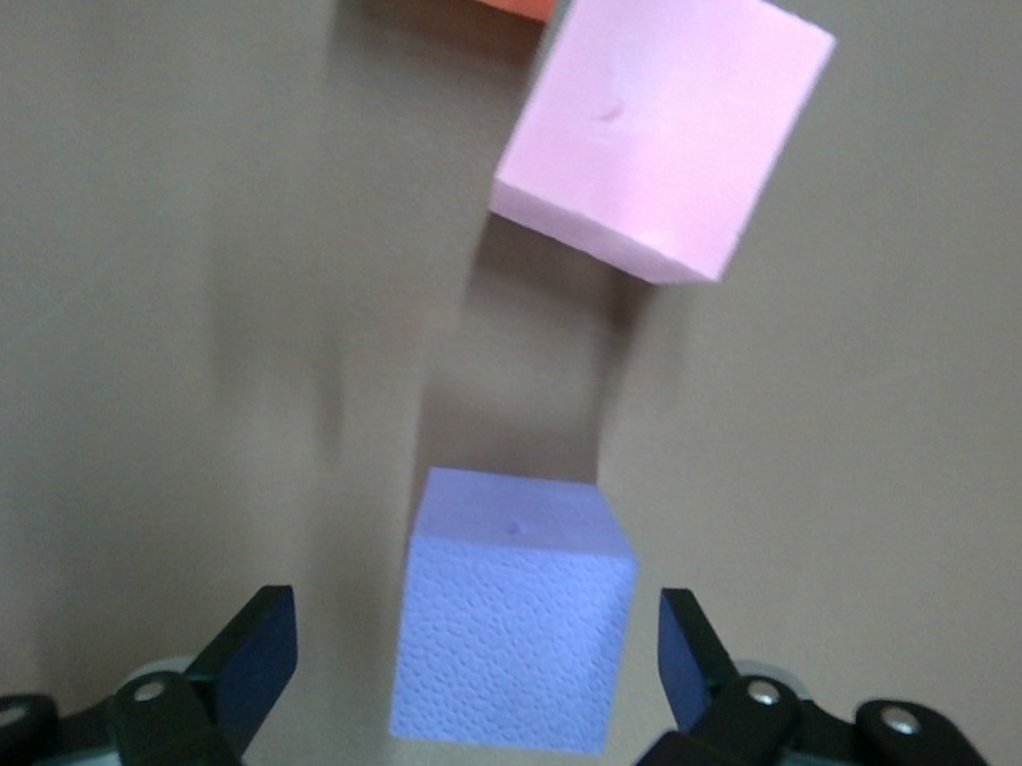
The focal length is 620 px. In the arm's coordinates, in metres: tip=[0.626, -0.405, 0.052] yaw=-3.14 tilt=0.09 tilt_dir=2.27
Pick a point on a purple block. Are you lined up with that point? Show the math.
Purple block: pixel (513, 631)
Where the gripper would land: (477, 623)
Gap right in the picture ~ 0.010 m
Gap up in the picture ~ -0.003 m
Picture right, in the arm's axes = (cos(yaw), sin(yaw)) = (cos(-3.14), sin(-3.14)) = (-1.000, -0.002)
Picture up, in the arm's axes = (-sin(yaw), cos(yaw)) = (0.002, -1.000)
Move = gap right * picture right + gap up * picture up = 0.010 * (-1.000, -0.002) + (-0.003) * (0.002, -1.000) = (-0.010, 0.003) m
Target = tip + move = (0.626, -0.405) + (-0.010, 0.003) = (0.616, -0.402) m
Length of the move = sqrt((-0.010)**2 + 0.003**2) = 0.010 m
Lined up (within 0.02 m)? 0.010 < 0.02, so yes
